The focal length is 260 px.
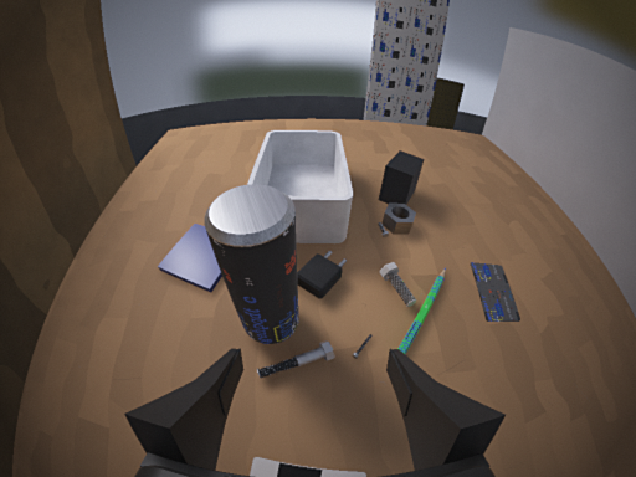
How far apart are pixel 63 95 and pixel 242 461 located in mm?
675

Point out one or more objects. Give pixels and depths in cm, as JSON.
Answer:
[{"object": "pencil", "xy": [422, 313], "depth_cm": 23.8}, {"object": "bolt", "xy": [299, 359], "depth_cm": 20.0}, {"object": "charger", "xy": [319, 275], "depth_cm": 25.7}, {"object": "nut", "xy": [396, 222], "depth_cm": 31.5}, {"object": "tile", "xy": [193, 260], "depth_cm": 27.6}, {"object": "can", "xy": [257, 257], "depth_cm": 13.6}]

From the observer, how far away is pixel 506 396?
17.6 centimetres

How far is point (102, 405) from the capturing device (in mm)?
152

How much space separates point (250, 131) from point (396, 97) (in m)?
1.257

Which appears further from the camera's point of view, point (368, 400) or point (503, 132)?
point (503, 132)

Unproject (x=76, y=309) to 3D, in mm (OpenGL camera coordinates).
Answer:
(-290, -86, -216)

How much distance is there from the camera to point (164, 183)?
40.0 centimetres

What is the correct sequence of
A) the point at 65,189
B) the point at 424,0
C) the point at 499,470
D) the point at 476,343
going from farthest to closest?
the point at 424,0
the point at 65,189
the point at 476,343
the point at 499,470

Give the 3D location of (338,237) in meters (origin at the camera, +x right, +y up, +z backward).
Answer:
(0.024, 0.001, -0.307)

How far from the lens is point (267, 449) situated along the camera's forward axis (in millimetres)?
155

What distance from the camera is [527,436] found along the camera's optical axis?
0.465 feet

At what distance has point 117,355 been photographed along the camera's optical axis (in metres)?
0.191

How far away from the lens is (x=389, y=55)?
1.238m

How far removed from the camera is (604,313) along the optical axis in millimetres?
225

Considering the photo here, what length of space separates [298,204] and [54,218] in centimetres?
49.9

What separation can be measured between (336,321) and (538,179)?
61.6 centimetres

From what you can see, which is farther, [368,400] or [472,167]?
[472,167]
